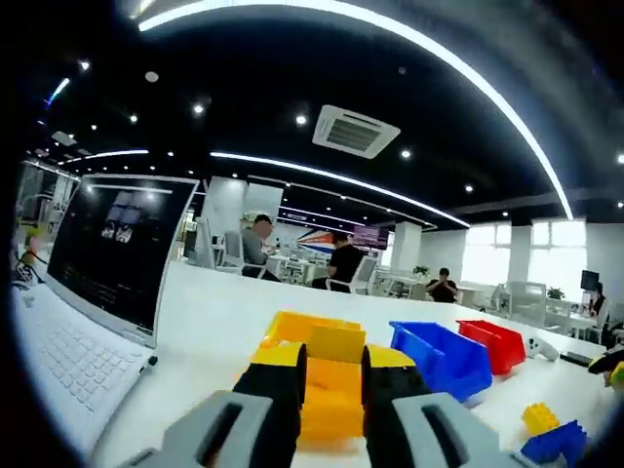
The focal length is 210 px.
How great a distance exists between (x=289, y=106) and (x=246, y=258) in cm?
196.7

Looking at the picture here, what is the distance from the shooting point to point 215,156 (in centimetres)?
346.9

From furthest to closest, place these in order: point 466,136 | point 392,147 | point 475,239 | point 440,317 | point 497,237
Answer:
point 475,239
point 497,237
point 392,147
point 466,136
point 440,317

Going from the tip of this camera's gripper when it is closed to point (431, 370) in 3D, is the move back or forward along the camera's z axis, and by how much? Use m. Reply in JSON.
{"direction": "forward", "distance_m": 0.081}

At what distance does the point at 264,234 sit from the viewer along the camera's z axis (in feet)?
8.135

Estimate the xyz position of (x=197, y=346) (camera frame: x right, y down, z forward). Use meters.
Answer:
(-0.195, 0.144, 0.244)

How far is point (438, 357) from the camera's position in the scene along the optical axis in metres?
0.201

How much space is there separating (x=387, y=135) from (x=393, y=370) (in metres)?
2.549

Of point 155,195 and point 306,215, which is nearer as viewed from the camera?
point 155,195

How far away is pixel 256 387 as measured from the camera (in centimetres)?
6.3

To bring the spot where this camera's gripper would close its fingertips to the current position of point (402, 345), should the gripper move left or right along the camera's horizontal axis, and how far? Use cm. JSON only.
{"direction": "right", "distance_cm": 12.3}

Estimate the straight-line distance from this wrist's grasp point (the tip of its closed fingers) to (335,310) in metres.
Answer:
0.540

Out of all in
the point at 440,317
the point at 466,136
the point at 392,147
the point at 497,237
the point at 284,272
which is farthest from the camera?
the point at 497,237

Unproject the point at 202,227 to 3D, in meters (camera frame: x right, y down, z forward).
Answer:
(-0.721, -0.138, 1.040)

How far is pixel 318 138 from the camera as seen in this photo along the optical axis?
246.4cm

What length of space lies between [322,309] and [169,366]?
19.40 inches

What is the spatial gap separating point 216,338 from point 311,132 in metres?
2.986

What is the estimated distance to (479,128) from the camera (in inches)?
65.33

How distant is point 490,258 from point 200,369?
559.0 cm

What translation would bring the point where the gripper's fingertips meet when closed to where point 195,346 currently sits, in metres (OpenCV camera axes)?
(-0.195, 0.093, 0.117)

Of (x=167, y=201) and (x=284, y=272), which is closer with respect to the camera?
(x=167, y=201)

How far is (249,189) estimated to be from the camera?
379.3 cm

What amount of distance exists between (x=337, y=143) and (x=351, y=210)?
8.951ft

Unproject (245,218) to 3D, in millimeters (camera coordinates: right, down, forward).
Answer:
(-1528, -613, 3656)

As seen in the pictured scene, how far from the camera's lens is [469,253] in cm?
454.1

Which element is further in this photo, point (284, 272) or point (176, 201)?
point (284, 272)

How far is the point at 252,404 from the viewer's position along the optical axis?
51mm
